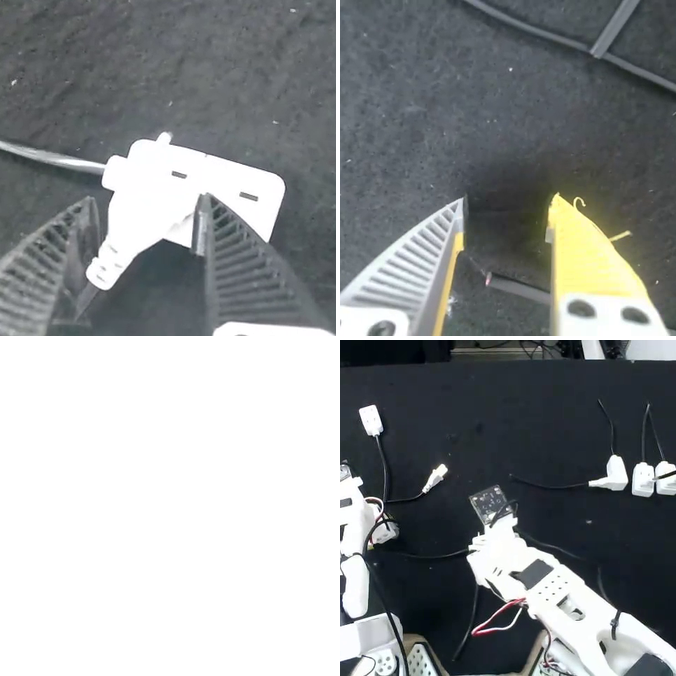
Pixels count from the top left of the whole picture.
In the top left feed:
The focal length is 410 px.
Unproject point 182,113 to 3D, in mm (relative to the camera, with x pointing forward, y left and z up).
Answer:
(148, -5, 20)

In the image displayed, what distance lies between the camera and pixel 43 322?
3.27 inches

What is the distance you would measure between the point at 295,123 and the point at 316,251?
43 millimetres

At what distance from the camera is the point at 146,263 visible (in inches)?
5.72

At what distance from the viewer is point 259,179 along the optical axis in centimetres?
12.7

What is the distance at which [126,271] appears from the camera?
14.6 centimetres

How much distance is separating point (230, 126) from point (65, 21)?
0.241 ft

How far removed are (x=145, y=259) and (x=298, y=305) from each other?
0.07 metres

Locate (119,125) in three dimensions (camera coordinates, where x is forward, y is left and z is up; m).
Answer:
(0.150, 0.018, 0.016)

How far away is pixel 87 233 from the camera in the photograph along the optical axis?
118mm

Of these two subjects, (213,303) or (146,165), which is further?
(146,165)

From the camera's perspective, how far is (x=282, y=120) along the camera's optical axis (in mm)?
146

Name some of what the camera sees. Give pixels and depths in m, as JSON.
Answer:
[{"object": "white socket", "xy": [198, 184], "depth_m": 0.129}]

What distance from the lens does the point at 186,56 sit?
15.0cm

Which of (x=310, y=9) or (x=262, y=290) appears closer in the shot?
(x=262, y=290)

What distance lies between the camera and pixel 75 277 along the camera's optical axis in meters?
0.11

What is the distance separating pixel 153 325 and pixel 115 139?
0.216ft
